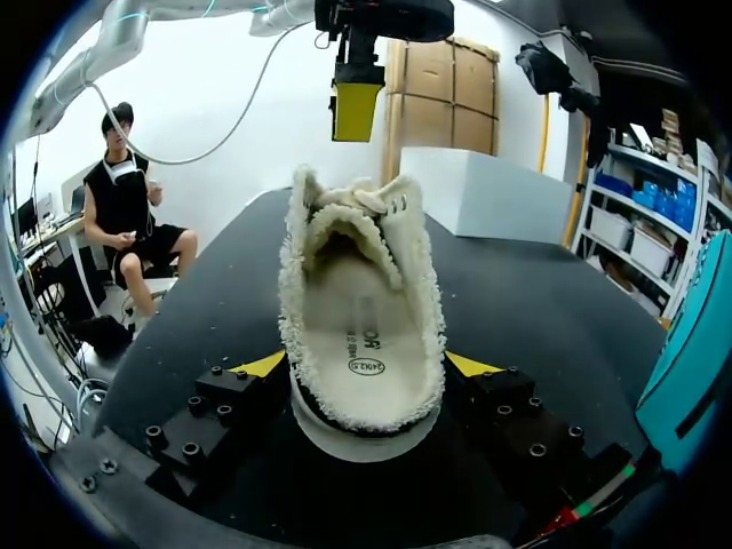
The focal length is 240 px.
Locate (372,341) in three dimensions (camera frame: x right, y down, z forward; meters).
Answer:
(0.003, 0.037, 0.124)

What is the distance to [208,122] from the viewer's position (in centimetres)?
110.2

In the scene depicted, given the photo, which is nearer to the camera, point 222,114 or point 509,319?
point 509,319

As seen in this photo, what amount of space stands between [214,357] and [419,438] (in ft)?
0.43

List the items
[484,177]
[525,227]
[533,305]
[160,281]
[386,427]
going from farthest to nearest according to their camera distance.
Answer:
[160,281], [525,227], [484,177], [533,305], [386,427]

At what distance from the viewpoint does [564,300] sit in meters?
0.22

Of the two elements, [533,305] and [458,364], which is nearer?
[458,364]

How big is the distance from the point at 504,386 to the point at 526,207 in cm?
41.7

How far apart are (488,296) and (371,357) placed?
160 mm

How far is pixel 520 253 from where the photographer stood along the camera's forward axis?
1.110ft

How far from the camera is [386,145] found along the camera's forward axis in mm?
1346

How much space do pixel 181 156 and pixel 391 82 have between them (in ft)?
4.82

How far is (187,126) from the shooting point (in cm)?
106.2

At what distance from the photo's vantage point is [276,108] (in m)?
1.17

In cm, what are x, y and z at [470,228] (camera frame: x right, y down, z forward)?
(17.4, -7.1, 37.1)

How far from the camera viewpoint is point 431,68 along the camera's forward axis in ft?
3.56

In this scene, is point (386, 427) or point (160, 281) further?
point (160, 281)

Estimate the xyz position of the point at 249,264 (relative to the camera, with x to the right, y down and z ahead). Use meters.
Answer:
(-0.127, -0.007, 0.242)

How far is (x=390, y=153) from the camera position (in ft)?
4.31

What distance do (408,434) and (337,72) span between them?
0.27 metres

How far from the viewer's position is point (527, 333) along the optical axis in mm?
168

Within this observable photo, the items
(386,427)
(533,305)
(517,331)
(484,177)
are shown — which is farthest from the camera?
(484,177)

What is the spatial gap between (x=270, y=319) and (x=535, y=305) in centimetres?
25.2
